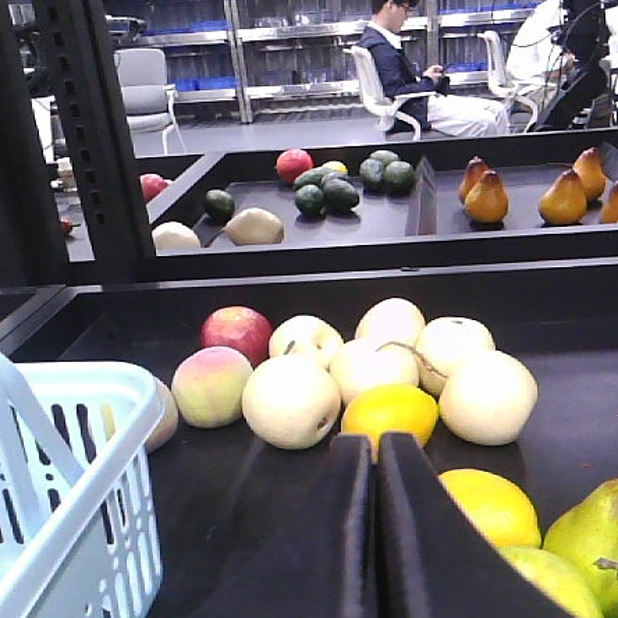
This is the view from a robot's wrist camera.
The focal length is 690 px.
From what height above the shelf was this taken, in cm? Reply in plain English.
It's 35.9cm up.
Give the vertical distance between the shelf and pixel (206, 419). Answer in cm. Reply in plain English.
It's 1.6cm up.
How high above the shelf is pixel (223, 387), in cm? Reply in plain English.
It's 4.3cm up.
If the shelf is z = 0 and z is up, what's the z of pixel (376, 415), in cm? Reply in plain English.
Its height is 5.1cm.
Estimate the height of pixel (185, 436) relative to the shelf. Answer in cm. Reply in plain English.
It's 0.0cm up.
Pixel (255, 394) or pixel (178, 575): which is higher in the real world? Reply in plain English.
Pixel (255, 394) is higher.
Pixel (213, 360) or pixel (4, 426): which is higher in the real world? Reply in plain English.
It's pixel (4, 426).
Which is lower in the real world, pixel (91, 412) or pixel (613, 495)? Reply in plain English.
It's pixel (613, 495).
